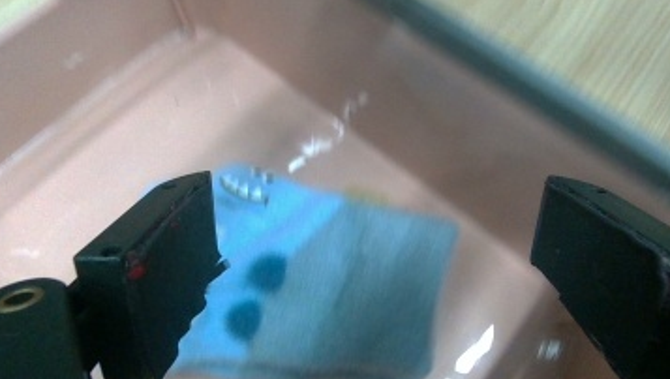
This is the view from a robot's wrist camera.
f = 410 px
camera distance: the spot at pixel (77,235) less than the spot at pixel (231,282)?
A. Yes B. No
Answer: B
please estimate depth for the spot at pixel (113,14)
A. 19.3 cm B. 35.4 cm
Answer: A
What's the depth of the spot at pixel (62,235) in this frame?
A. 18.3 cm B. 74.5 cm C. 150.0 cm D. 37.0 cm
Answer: A
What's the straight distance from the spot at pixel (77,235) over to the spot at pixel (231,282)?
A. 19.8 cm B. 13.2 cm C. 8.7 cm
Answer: C
